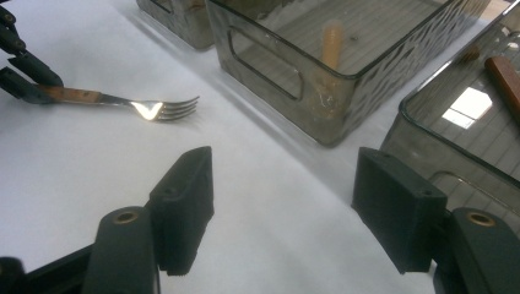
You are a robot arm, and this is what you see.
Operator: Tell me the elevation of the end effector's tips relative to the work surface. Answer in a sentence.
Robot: The tips are 8.8 centimetres up.
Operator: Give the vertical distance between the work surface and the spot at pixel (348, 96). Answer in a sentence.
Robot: It's 6.1 centimetres up.
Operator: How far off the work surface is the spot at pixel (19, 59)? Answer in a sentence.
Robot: It's 3.8 centimetres up.
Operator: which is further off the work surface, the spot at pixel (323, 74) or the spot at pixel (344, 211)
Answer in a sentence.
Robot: The spot at pixel (323, 74) is higher.
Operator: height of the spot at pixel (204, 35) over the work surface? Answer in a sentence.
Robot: Its height is 1.7 centimetres.
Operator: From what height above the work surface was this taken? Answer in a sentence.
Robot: It's 18.6 centimetres up.
